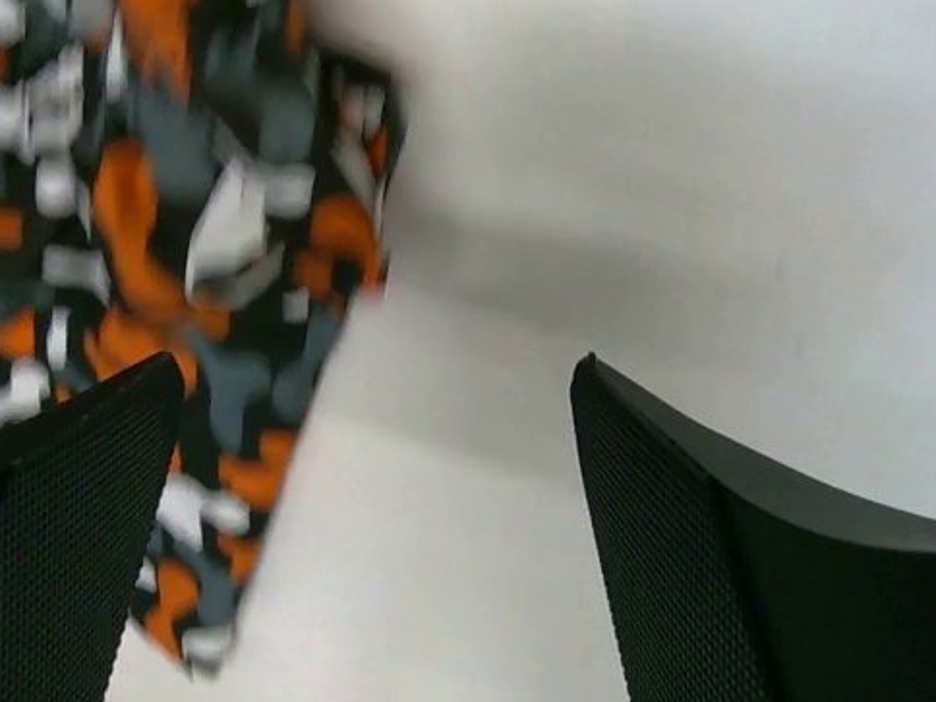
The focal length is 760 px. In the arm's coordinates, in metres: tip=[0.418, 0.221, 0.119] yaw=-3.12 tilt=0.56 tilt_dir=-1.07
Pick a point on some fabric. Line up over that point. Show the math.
Fabric: at (60, 178)
Where the gripper would land: (477, 216)
Gap right in the picture ≈ -0.133 m
Gap up in the picture ≈ 0.009 m
Picture right, in the arm's axes = (cos(yaw), sin(yaw)) = (cos(-3.12), sin(-3.12)) = (-1.000, -0.022)
Picture up, in the arm's axes = (-sin(yaw), cos(yaw)) = (0.022, -1.000)
Move = gap right * picture right + gap up * picture up = -0.133 * (-1.000, -0.022) + 0.009 * (0.022, -1.000) = (0.133, -0.006) m
New position = tip + move = (0.418, 0.221) + (0.133, -0.006) = (0.551, 0.215) m
Distance to move = sqrt(0.133^2 + (-0.006)^2) = 0.133 m
Lined up already (within 0.02 m)? 0.133 >= 0.02, so no
